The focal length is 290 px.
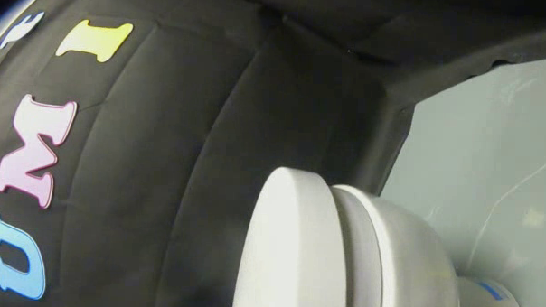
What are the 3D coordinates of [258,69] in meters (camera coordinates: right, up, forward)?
(-0.067, 0.334, 0.972)

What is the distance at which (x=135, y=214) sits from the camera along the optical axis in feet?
2.71

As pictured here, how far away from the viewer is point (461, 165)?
64.1 cm

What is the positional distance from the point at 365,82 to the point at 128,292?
1.23 meters

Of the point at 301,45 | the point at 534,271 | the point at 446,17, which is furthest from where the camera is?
the point at 301,45

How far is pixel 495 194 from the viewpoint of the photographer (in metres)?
0.48

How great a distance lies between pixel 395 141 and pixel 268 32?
0.70 metres

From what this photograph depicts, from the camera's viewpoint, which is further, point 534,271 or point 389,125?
point 389,125

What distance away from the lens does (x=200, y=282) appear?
866 mm

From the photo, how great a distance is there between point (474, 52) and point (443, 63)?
0.14m

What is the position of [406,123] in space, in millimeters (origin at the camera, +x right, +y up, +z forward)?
(527, 164, 1105)

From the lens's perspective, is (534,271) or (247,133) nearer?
(534,271)

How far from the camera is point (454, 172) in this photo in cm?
65.5

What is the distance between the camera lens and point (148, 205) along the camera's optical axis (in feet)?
2.76

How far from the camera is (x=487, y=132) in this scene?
60.3cm

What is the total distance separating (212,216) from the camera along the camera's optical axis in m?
0.90

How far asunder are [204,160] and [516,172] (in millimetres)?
841
